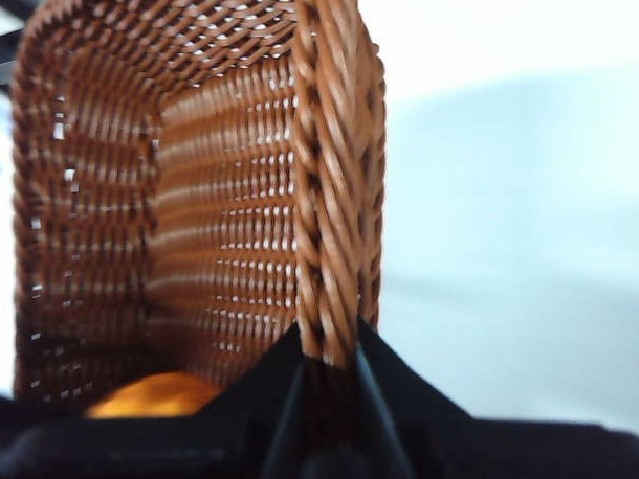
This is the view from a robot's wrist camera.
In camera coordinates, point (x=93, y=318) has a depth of two hundred forty-two millimetres.
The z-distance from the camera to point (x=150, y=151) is two hundred sixty-three millimetres.
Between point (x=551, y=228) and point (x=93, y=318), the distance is two hundred sixty-five millimetres.
